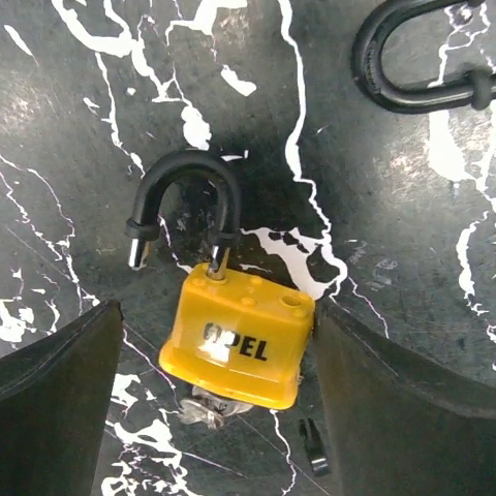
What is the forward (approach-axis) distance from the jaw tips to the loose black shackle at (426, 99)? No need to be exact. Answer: 0.03 m.
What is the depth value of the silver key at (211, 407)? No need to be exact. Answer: 0.17 m.
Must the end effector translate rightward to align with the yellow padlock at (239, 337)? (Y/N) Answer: Y.
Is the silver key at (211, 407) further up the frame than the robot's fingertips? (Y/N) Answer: N.
